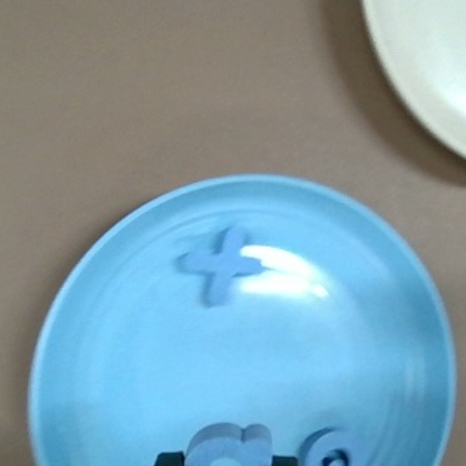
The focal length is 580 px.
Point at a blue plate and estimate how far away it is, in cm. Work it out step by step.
Position in the image: (250, 300)
Edges: (39, 343), (455, 372)
Span in pixels = √((455 - 39)² + (372 - 343)²) = 417 px
Physical span ≈ 19.4 cm
Depth = focal length · physical span / span in pixels = 580 · 19.4 / 417 = 27.0 cm
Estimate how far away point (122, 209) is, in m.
0.267
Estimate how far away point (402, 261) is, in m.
0.279
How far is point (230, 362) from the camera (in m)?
0.279
